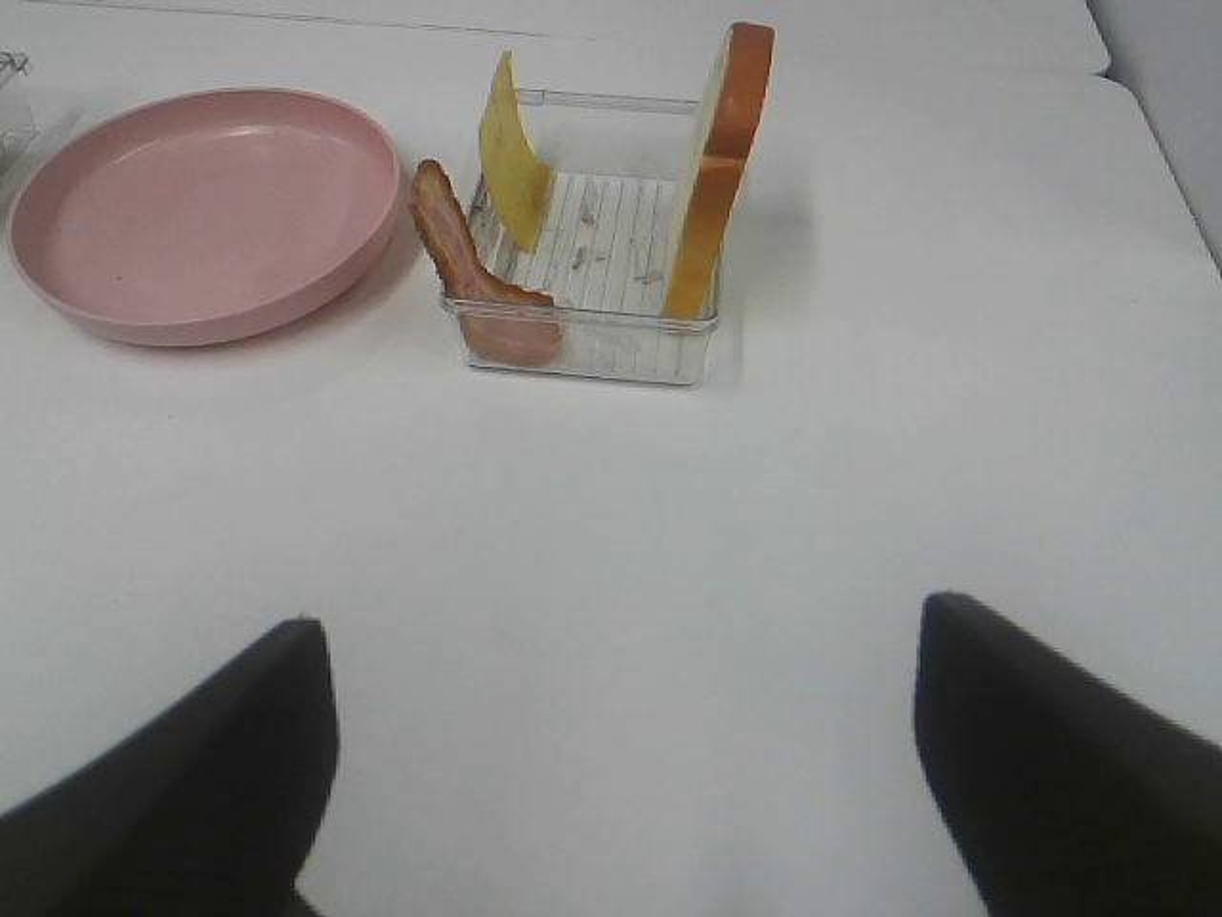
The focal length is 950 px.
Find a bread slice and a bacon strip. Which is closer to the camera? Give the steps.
Bread slice: at (736, 90), depth ≈ 40.3 cm
Bacon strip: at (520, 339), depth ≈ 46.0 cm
Depths: 40.3 < 46.0
Answer: bread slice
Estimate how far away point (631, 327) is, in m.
0.445
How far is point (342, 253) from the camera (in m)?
0.528
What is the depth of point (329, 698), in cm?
11.8
